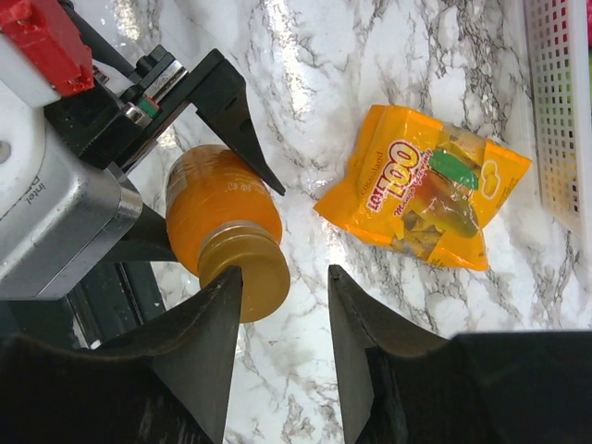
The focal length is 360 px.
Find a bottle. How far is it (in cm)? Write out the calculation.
Position in the image: (223, 217)
Opposite edges: (177, 258), (275, 209)
Apparent size = sqrt((275 - 177)^2 + (258 - 209)^2) = 110 px
Physical size ≈ 5.7 cm
Distance = focal length * physical size / apparent size = 360 * 5.7 / 110 = 18.7 cm
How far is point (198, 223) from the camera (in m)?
0.18
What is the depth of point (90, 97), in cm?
8.5
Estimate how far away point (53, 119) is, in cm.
8.6
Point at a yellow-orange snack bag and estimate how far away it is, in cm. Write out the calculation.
Position in the image: (426, 182)
Opposite edges: (350, 159), (491, 217)
Apparent size = sqrt((491 - 350)^2 + (217 - 159)^2) = 152 px
Physical size ≈ 14.7 cm
Distance = focal length * physical size / apparent size = 360 * 14.7 / 152 = 34.8 cm
